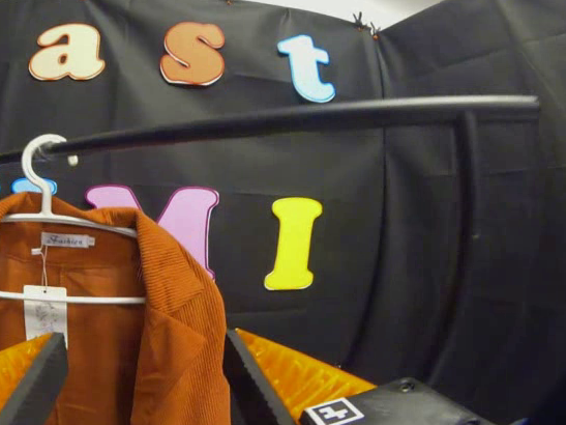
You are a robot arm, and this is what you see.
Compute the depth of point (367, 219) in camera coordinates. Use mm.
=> 1083 millimetres
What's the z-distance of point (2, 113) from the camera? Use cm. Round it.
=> 62 centimetres
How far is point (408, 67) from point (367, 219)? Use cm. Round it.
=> 70 centimetres
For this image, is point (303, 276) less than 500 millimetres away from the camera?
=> nope
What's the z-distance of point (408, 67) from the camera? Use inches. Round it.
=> 46 inches
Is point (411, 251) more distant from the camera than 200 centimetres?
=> nope
